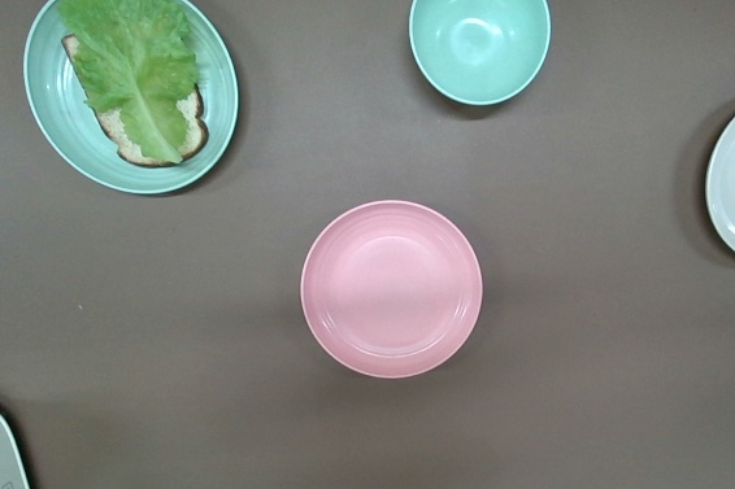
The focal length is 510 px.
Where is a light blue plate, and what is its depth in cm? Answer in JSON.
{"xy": [481, 47], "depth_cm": 51.2}
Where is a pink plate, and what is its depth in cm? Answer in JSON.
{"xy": [391, 284], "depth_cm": 57.0}
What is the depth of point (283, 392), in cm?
59.2
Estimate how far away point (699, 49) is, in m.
0.535
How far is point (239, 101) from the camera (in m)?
0.519
